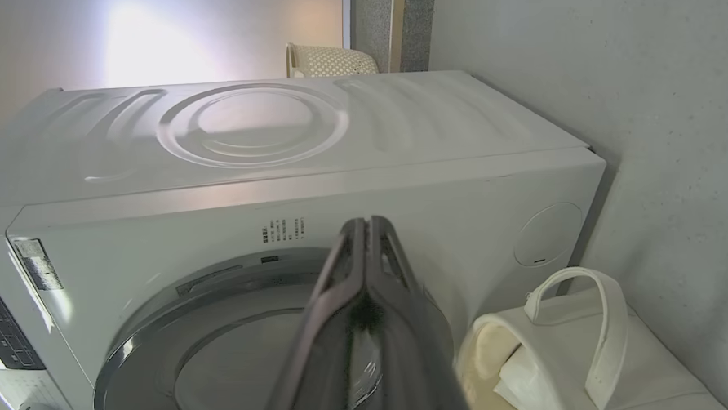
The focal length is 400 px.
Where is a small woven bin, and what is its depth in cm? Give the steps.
Location: (330, 60)
Edge pixels: (286, 60), (375, 60)
Size in pixels = 375 − 286 = 89 px
Physical size ≈ 26.8 cm
Distance = focal length × physical size ÷ size in pixels = 400 × 26.8 ÷ 89 = 120.4 cm
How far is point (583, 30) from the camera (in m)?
0.612
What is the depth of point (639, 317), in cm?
53.6
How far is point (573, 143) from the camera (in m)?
0.596
